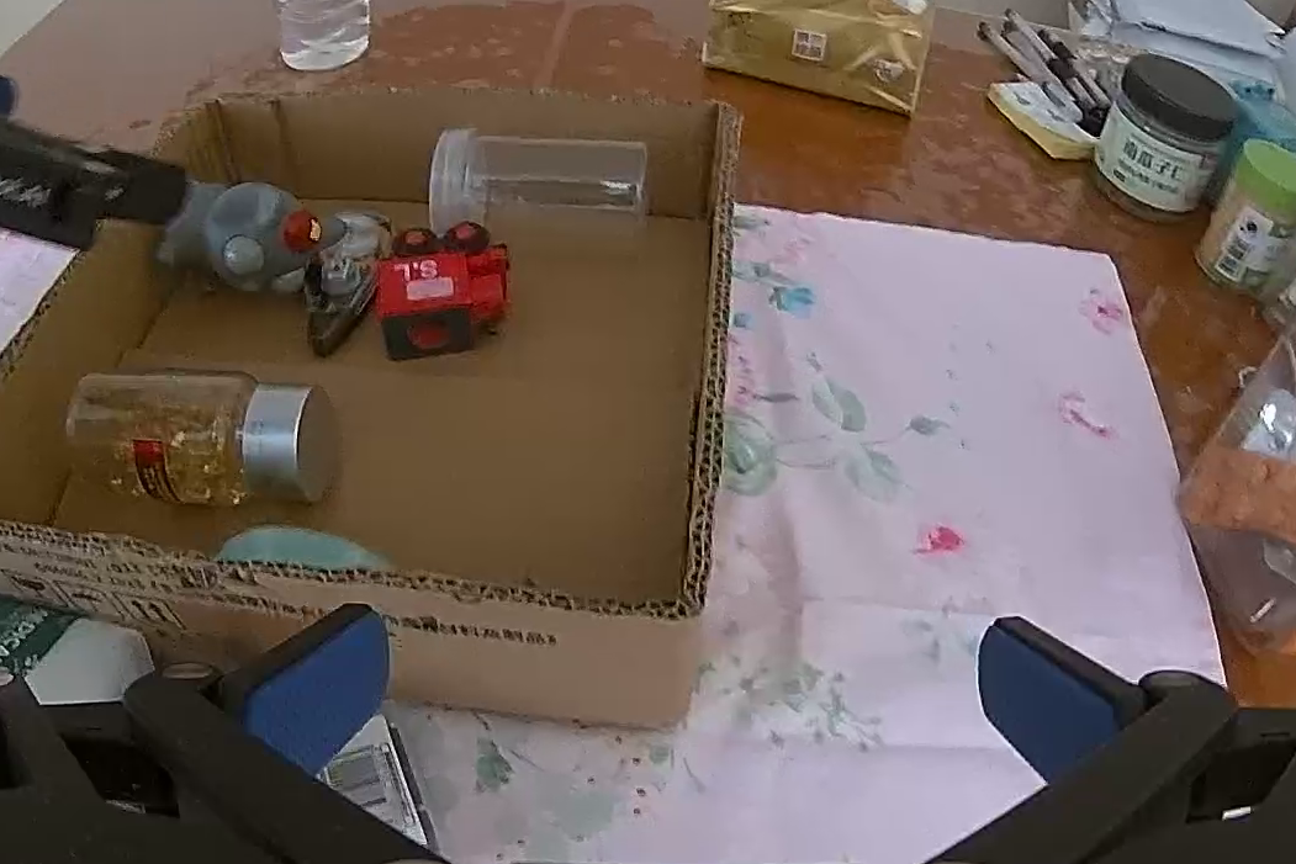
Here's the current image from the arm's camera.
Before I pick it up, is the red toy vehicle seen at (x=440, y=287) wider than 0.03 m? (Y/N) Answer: Y
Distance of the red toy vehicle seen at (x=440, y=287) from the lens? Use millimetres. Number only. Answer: 334
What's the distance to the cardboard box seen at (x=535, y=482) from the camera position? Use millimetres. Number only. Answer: 310
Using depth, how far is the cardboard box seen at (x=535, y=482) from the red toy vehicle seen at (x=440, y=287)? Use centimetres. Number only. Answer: 8.4
